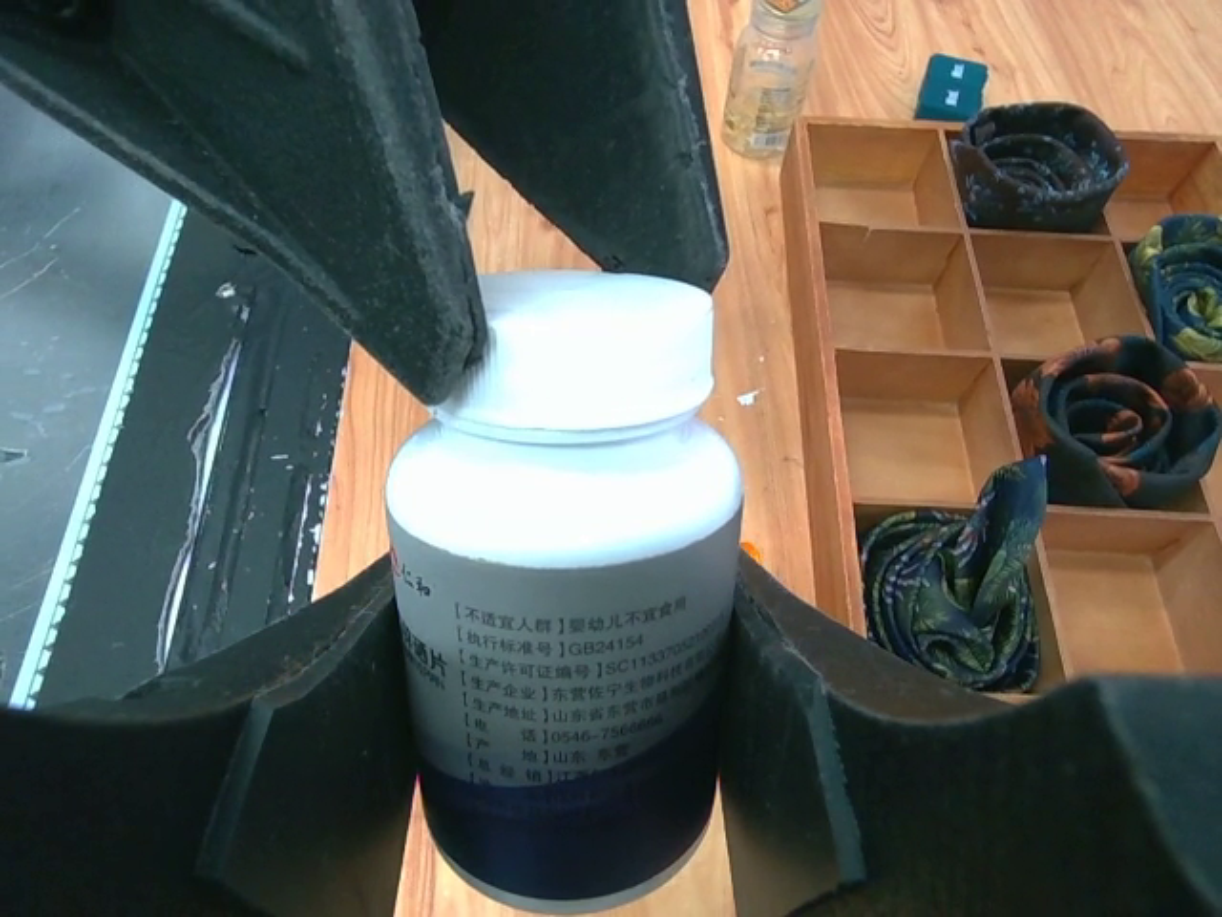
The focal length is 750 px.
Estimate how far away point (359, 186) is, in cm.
7.4
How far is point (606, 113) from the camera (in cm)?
10.2
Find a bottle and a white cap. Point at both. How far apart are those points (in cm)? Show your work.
Bottle: pixel (566, 497), depth ≈ 8.6 cm
White cap: pixel (592, 352), depth ≈ 8.2 cm
Gap across the image ≈ 1.7 cm
Depth gap = 8.6 - 8.2 = 0.4 cm
Total distance = √(gap across the image² + depth gap²) = √(1.7² + 0.4²) = 1.7 cm
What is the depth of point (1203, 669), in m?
0.335
